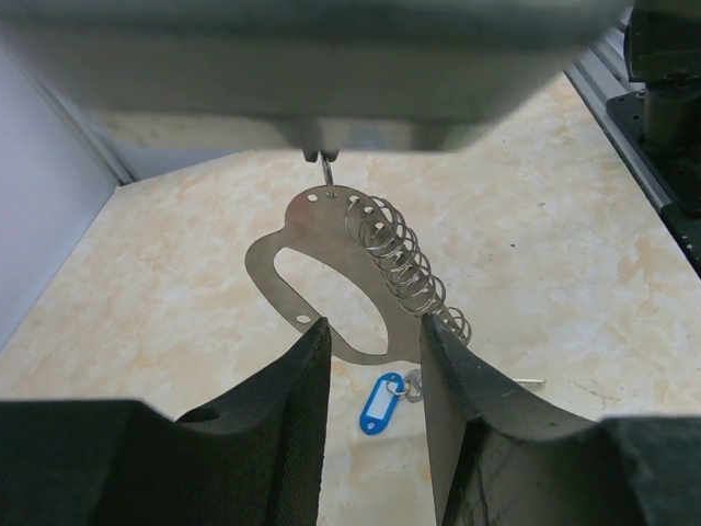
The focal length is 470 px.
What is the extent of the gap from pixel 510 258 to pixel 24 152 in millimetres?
686

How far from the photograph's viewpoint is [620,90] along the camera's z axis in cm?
51.7

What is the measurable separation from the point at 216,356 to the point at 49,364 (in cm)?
21.5

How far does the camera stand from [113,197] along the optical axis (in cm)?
78.6

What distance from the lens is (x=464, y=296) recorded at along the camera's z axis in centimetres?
38.9

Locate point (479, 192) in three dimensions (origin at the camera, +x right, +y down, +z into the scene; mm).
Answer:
(132, -72, 478)

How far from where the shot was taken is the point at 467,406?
0.257 ft

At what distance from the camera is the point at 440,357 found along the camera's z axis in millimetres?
106

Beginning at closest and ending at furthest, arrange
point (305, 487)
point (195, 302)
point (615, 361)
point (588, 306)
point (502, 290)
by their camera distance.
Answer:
point (305, 487), point (615, 361), point (588, 306), point (502, 290), point (195, 302)

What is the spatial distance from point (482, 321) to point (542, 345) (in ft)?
0.164

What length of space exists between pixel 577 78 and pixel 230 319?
1.631 ft

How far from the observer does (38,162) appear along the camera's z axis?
27.99 inches

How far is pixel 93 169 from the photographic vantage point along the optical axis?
2.654ft

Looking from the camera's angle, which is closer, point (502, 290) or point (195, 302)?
point (502, 290)

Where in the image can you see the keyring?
(328,225)

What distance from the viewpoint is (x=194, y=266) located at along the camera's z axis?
558mm

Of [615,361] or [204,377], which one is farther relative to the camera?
[204,377]

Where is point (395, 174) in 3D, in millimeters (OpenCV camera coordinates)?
(54, -103, 552)
